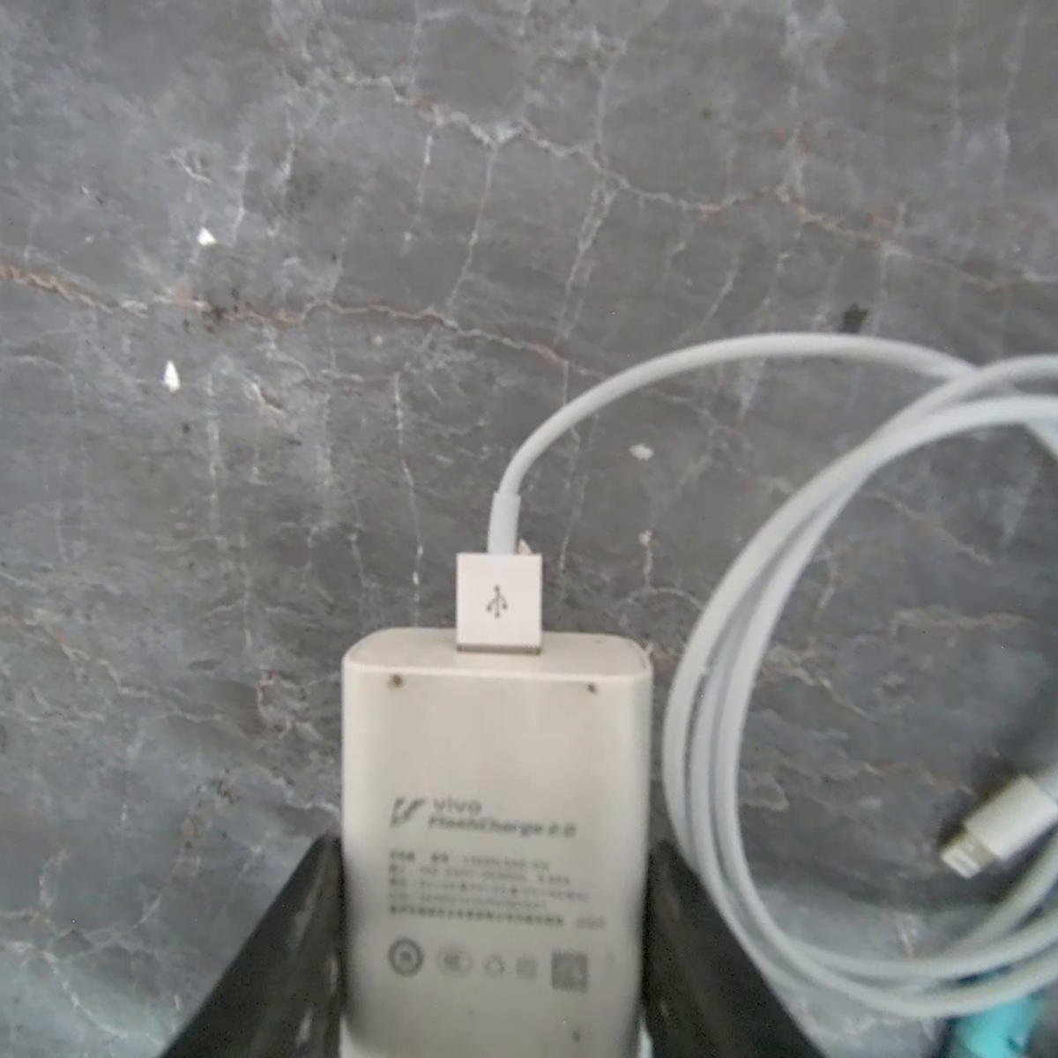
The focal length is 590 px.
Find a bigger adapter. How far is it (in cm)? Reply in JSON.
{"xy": [492, 747], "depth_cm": 8.0}
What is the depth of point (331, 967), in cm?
7.7
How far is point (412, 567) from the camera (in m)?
0.108
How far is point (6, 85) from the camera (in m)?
0.111
